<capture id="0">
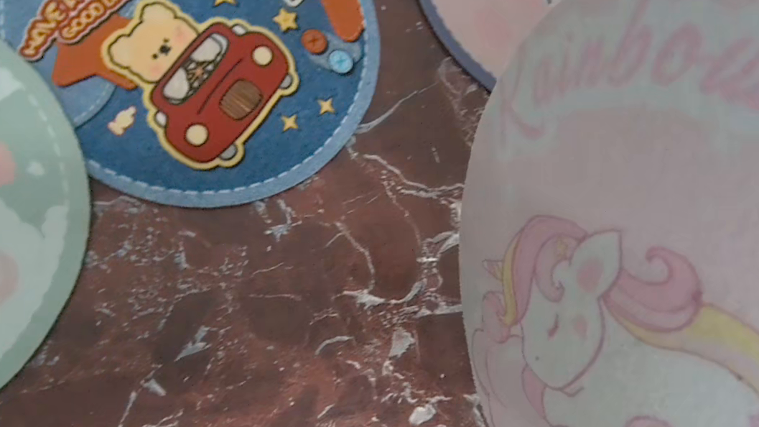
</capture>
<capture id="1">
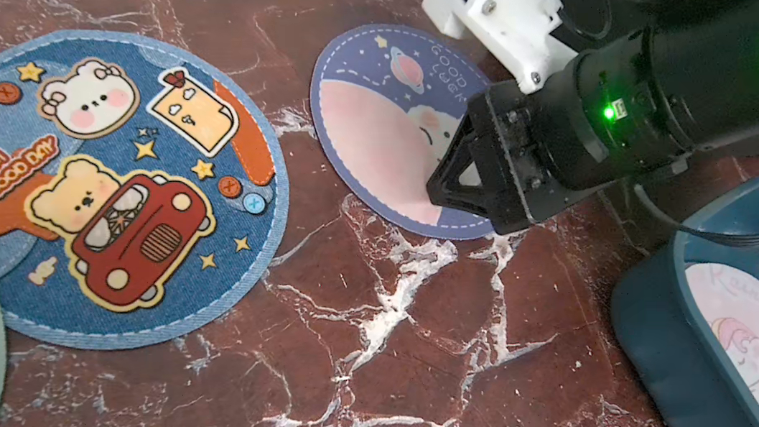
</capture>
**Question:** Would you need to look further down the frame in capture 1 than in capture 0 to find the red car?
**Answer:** Yes

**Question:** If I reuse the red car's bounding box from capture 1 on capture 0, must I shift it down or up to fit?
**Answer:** Up

